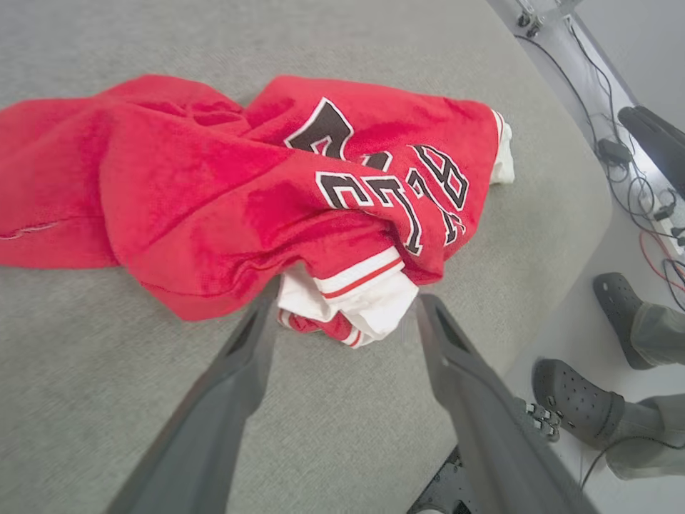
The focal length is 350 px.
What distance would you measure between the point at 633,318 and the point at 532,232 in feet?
2.42

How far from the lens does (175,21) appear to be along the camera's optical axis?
26.2 cm

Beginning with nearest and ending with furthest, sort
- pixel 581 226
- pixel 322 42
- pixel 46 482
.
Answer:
pixel 46 482
pixel 322 42
pixel 581 226

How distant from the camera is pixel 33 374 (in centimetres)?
18.0

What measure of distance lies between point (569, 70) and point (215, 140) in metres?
1.46

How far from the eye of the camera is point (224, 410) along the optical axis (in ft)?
0.23

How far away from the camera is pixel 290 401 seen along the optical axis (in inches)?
8.95

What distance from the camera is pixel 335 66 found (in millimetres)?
301

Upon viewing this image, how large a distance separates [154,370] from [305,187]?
13.4 cm

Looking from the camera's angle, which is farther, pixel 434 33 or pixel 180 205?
pixel 434 33

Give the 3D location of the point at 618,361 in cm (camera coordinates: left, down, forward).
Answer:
(-69.8, 26.6, 85.2)

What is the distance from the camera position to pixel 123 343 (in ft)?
0.65

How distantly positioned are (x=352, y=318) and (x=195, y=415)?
15.0 cm

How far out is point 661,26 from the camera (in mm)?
1059

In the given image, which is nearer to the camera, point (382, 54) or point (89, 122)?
point (89, 122)

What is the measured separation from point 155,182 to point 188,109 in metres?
0.06

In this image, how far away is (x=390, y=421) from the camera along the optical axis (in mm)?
256

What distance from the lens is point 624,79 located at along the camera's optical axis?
122.4 cm

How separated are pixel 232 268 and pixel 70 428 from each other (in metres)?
0.12

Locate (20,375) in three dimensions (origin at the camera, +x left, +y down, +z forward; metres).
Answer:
(0.165, 0.061, 0.178)

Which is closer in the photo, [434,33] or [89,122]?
[89,122]

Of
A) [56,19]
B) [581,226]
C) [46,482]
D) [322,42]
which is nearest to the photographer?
[46,482]

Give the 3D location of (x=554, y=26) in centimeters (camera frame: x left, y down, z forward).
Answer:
(-79.3, -86.7, 122.9)
